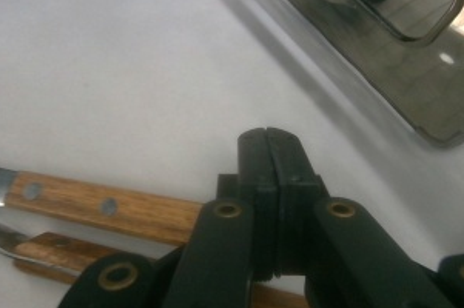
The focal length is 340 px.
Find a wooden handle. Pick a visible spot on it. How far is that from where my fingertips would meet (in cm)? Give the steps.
Where the fingertips would meet: pixel (261, 152), depth ≈ 11.2 cm
Wooden handle: pixel (150, 216), depth ≈ 11.1 cm
Ahead = object depth − fingertip depth = 11.1 − 11.2 = -0.1 cm
Right of the fingertips ≈ -3.7 cm
Down from the fingertips ≈ 2.1 cm
Distance = √(ahead² + right² + down²) = √((-0.1)² + (-3.7)² + 2.1²) = 4.3 cm
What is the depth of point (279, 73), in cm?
14.5
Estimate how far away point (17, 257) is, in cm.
10.5
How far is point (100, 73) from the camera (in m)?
0.143
